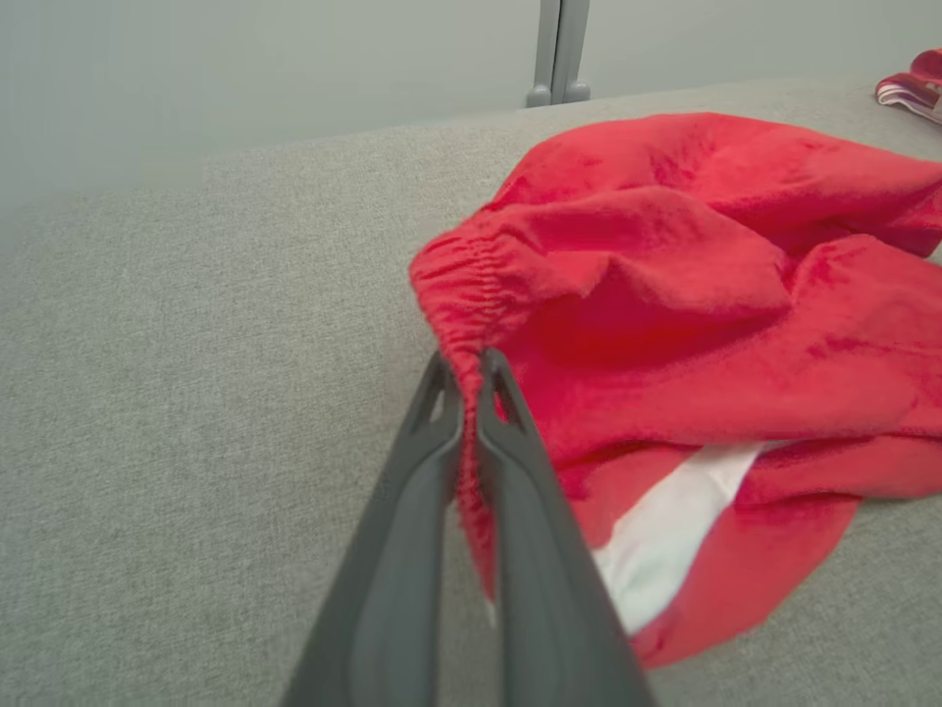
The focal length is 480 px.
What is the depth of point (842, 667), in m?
0.15
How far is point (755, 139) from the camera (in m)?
0.24
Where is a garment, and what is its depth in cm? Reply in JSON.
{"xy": [773, 374], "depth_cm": 17.7}
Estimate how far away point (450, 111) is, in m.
0.73
